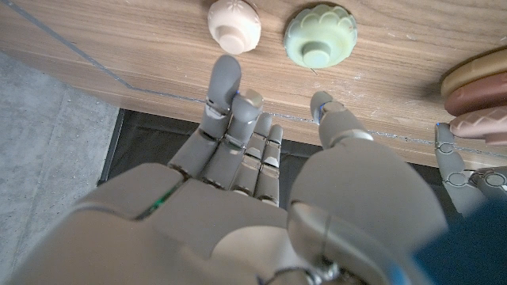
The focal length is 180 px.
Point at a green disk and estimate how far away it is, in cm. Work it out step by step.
Pixel: (321, 36)
Edge pixels: (284, 36), (356, 36)
Apparent span = 356 - 284 = 72 px
Actual span ≈ 6.1 cm
Distance from the camera = focal length × actual span / apparent span = 180 × 6.1 / 72 = 15.2 cm
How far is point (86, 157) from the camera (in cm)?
58.8
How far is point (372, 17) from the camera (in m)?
0.145
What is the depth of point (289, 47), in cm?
16.8
